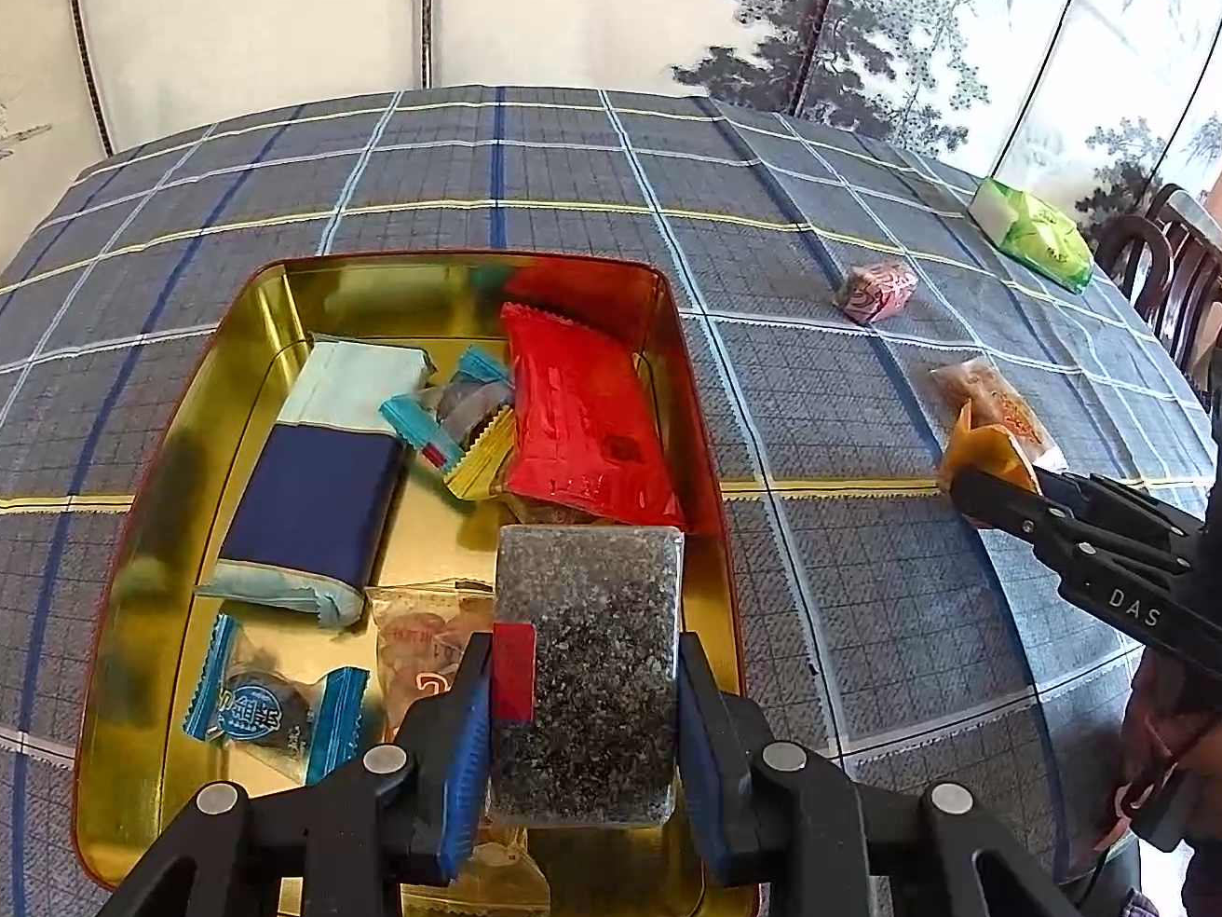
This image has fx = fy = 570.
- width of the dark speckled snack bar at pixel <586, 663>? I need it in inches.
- 1.3 in.
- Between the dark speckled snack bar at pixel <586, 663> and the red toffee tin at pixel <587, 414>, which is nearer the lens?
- The dark speckled snack bar.
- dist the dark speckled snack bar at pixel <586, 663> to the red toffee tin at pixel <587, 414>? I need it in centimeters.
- 11.0 cm.
